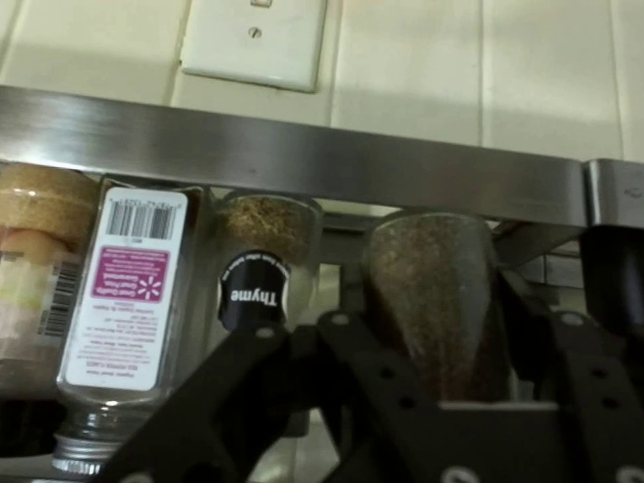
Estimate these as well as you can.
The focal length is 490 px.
> Need to know if the Thyme jar near column 263, row 268 is further from the camera than the point at column 76, row 129.
yes
> Depth estimate for the steel shelf near column 236, row 153, please.
0.157 metres
> Between the point at column 200, row 410 and the point at column 514, row 185, which is at greater depth?
the point at column 514, row 185
> Tell me the distance between the camera and the point at column 172, row 58.
0.259 metres
